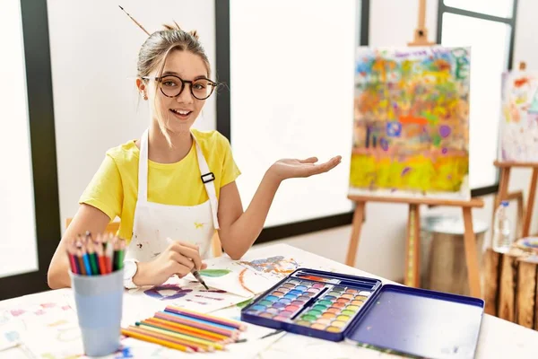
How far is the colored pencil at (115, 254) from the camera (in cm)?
78.1
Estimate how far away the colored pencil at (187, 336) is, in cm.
84.5
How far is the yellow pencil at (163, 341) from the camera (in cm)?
84.0
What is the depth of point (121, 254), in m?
0.787
